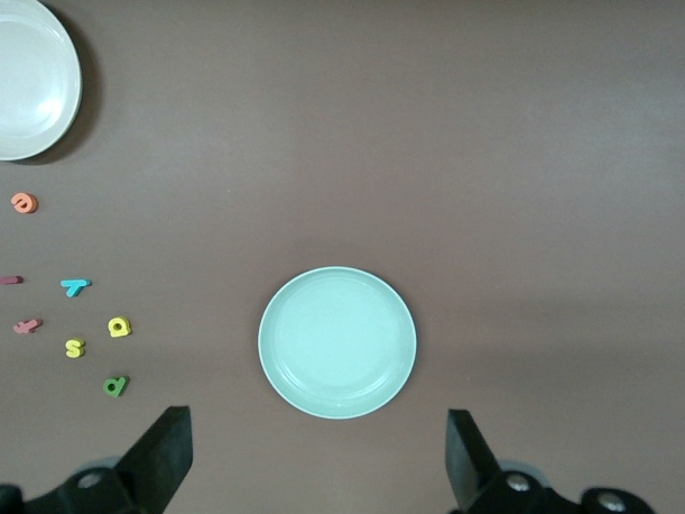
> What distance separates the green plate at (338, 342) from the spot at (502, 385)?
22.4 centimeters
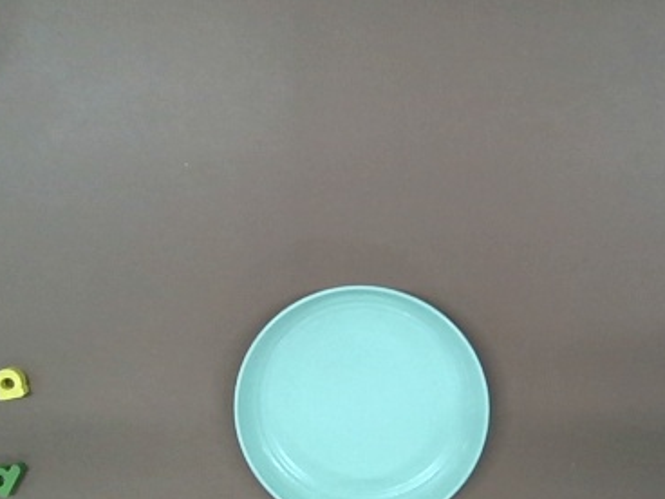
> What distance separates the spot at (421, 208) from the green plate at (362, 407)?
16.6 centimeters
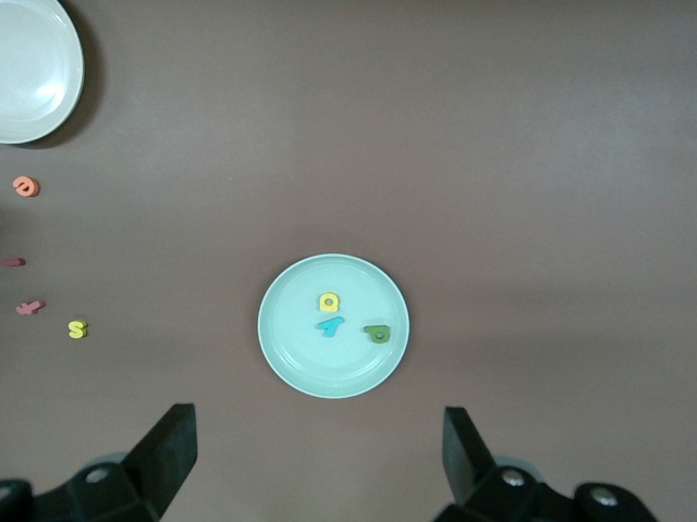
> What distance separates the spot at (427, 353) from the green plate at (285, 364)?
19.5 centimeters
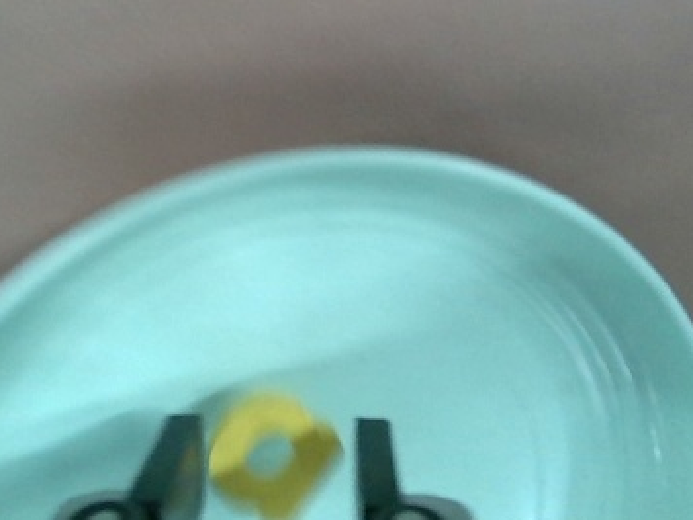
> What distance separates the spot at (637, 378) from the green plate at (523, 284)?
3.9 centimeters
